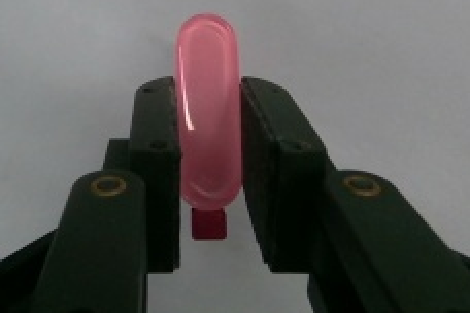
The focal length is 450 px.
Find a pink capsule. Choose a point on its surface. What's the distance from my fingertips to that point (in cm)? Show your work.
Where the fingertips would meet: pixel (207, 118), depth ≈ 11.2 cm
Pink capsule: pixel (207, 60), depth ≈ 9.0 cm
Forward = object depth − fingertip depth = 9.0 − 11.2 = -2.2 cm
Right of the fingertips ≈ -0.2 cm
Down from the fingertips ≈ -1.3 cm
Total distance = √(forward² + right² + down²) = √((-2.2)² + (-0.2)² + (-1.3)²) = 2.6 cm
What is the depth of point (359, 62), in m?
0.136
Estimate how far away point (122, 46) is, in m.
0.140
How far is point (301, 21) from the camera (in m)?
0.137
